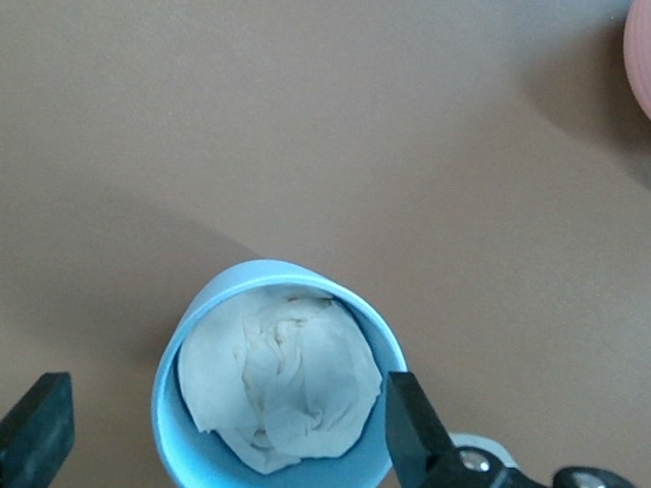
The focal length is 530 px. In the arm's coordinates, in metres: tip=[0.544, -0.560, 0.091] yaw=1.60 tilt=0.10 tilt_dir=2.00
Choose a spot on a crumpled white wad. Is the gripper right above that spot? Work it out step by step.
Crumpled white wad: pixel (280, 384)
Spot straight below the gripper: (228, 358)
Offset right in the image ≈ 0.018 m
Offset up in the image ≈ -0.010 m
Image right, in the arm's axes = (cos(yaw), sin(yaw)) = (cos(1.60), sin(1.60)) = (-0.029, 1.000)
Image up, in the arm's axes = (-sin(yaw), cos(yaw)) = (-1.000, -0.029)
Move = offset right × image right + offset up × image up = 0.018 × (-0.029, 1.000) + (-0.010) × (-1.000, -0.029) = (0.009, 0.018) m
New position = tip + move = (0.544, -0.560) + (0.009, 0.018) = (0.553, -0.542) m
Length of the move = √(0.009² + 0.018²) = 0.02012 m
Lined up (within 0.02 m)? 0.02012 ≥ 0.02, so no
